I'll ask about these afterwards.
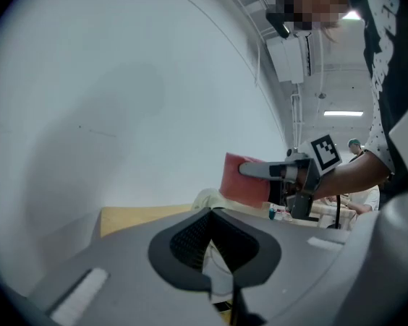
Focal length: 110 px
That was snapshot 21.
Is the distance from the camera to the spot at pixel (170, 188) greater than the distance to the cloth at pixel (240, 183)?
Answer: yes
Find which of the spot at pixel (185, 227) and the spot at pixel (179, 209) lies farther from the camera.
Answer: the spot at pixel (179, 209)
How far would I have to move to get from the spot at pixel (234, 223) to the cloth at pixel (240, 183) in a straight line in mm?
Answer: 138 mm
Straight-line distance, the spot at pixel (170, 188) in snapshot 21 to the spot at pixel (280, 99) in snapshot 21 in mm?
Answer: 3368 mm
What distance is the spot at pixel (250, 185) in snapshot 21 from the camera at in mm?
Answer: 203 mm
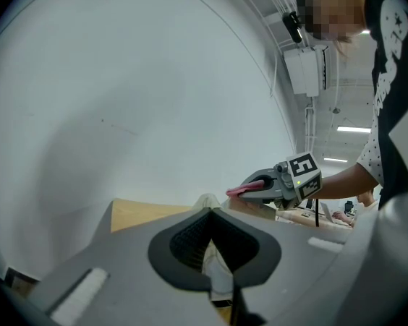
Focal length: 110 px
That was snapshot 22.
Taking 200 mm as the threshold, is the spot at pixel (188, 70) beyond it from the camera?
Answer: yes
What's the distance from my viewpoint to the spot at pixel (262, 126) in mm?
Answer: 1010 mm
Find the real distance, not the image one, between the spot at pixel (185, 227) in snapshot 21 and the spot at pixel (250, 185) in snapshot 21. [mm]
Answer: 165 mm
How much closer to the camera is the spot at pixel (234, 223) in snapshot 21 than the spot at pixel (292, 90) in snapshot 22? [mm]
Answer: 1560 mm
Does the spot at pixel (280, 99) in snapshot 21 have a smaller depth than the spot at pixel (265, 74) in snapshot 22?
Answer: no
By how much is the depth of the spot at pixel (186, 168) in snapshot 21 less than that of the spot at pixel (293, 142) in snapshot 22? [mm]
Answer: 2031 mm
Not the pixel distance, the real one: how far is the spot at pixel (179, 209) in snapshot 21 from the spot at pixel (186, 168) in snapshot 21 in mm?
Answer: 196 mm
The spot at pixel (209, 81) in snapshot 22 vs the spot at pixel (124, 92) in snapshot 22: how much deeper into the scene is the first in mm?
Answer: 220 mm
